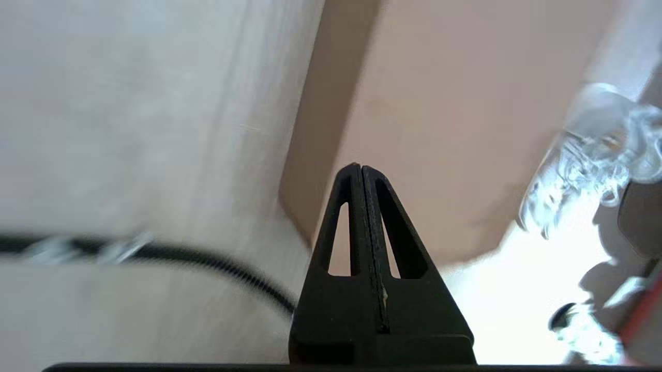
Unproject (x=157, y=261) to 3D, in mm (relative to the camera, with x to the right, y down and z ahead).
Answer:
(-219, 90, 422)

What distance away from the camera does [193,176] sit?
381 mm

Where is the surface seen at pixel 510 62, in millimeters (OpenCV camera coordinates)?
(199, -141, 367)

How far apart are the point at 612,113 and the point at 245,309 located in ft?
2.25

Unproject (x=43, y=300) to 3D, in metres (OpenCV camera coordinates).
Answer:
(-0.330, 0.129, 0.382)

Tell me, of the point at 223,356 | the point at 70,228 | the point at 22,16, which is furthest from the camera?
the point at 223,356

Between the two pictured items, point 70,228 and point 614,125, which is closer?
point 70,228

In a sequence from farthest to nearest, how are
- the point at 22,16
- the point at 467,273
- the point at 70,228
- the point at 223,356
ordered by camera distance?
the point at 467,273 > the point at 223,356 > the point at 70,228 > the point at 22,16

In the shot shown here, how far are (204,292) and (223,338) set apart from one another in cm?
9.4

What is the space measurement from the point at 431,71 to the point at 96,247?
1.338 ft

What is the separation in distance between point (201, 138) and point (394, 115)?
205mm

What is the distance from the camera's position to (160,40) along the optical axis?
320 millimetres

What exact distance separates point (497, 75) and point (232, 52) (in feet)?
0.93

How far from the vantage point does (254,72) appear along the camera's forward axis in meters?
0.35

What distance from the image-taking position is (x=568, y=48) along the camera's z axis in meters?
0.39

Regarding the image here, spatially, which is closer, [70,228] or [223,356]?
[70,228]

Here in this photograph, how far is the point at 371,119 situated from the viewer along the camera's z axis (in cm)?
31.0

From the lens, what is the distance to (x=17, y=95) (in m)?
0.31

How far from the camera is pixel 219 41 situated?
0.33 metres

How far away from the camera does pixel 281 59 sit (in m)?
0.35

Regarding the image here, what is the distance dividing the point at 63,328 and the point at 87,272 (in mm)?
82

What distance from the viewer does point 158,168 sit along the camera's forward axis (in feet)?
1.20

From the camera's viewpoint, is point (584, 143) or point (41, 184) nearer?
point (41, 184)
